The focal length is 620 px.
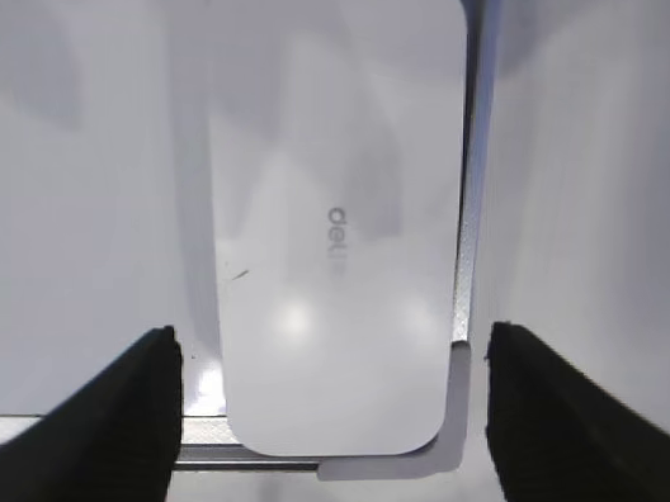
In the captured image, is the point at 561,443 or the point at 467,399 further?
the point at 467,399

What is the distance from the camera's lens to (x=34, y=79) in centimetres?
17.3

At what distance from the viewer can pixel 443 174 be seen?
151mm

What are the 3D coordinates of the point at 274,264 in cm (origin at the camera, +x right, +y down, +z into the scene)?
(-1.5, 0.3, 15.6)

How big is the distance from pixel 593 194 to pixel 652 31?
1.99 inches

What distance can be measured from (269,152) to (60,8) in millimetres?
74

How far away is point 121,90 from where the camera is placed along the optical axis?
17.4 centimetres

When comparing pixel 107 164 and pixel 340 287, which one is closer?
pixel 340 287

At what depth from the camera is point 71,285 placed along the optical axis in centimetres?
19.1

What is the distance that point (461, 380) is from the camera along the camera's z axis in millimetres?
196

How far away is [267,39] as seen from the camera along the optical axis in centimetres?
14.3

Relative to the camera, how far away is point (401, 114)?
14.7 centimetres

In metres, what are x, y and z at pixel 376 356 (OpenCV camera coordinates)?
(0.011, 0.028, 0.167)

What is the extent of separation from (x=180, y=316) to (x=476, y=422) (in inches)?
4.32

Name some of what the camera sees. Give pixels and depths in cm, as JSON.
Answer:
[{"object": "eraser", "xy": [334, 205], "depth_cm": 15.2}]

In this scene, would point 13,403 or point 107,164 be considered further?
point 13,403

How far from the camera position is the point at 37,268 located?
0.620ft
